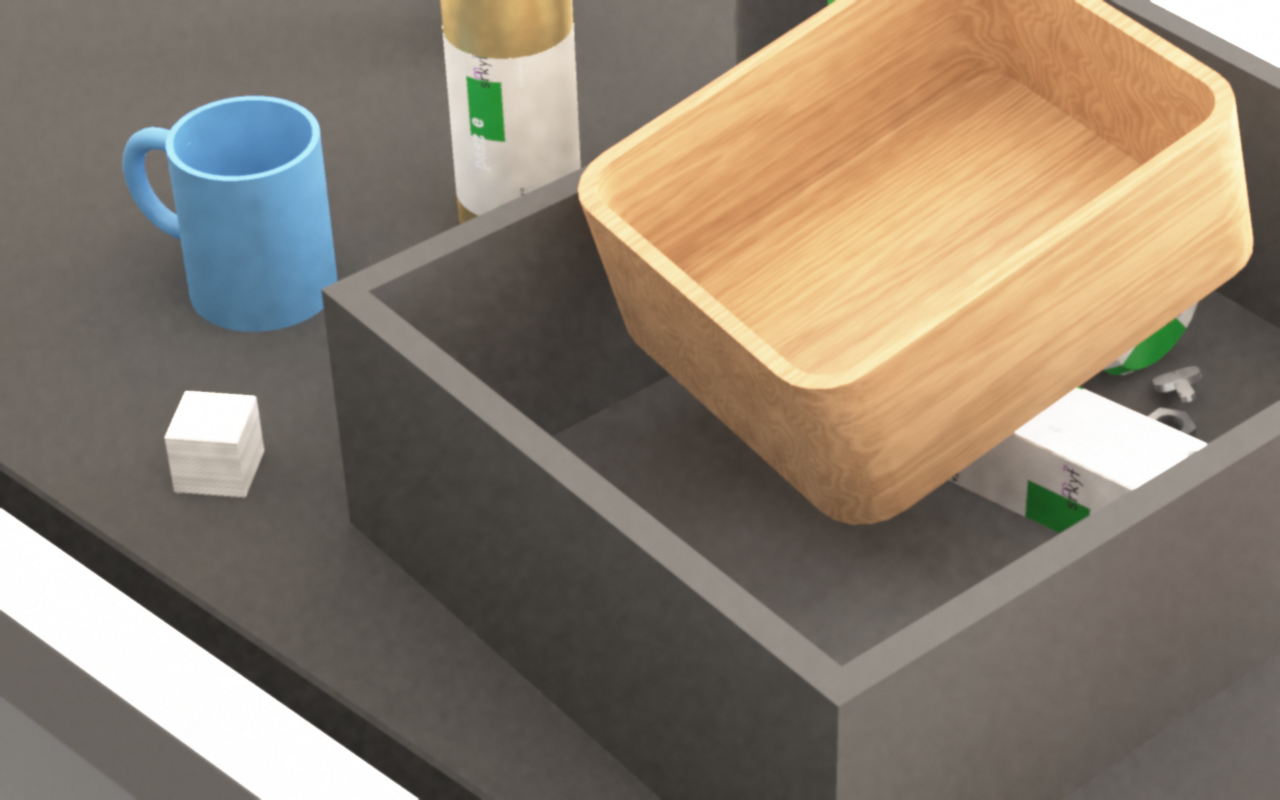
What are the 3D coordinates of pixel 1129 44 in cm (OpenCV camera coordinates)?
(18.9, -13.8, 107.4)

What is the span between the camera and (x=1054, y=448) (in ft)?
3.638

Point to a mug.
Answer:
[244, 222]

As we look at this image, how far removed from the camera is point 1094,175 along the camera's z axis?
1.128 metres

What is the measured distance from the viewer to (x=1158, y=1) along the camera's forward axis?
317.5 centimetres

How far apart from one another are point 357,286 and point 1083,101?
0.307 m

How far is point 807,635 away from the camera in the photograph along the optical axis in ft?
3.567

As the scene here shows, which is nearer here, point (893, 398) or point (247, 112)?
point (893, 398)

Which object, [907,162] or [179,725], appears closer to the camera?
[907,162]

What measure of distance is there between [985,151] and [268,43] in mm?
460

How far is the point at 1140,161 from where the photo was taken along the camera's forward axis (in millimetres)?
1124

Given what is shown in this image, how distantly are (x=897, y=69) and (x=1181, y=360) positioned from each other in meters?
0.186

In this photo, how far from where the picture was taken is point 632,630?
3.236 ft

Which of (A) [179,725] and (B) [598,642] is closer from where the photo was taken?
(B) [598,642]

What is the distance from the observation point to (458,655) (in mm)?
1089

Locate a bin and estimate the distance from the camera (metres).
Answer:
[908,212], 1.141 metres

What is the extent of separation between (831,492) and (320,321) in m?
0.326

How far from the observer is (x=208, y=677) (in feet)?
7.714

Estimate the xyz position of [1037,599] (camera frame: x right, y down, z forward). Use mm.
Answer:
(135, 68, 939)
